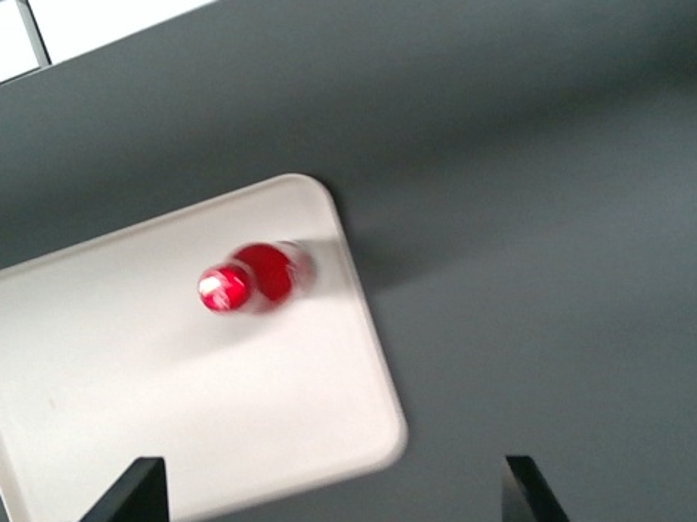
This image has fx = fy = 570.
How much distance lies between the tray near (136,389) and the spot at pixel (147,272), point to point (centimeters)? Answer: Around 10.5 centimeters
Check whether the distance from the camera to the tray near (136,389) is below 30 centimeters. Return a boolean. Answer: False
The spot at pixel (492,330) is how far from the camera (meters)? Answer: Around 0.488 meters
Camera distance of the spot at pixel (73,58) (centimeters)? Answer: Around 51.0 centimeters
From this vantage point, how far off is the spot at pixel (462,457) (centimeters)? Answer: Around 49.4 centimeters
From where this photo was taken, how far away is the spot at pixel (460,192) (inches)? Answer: Around 19.1 inches
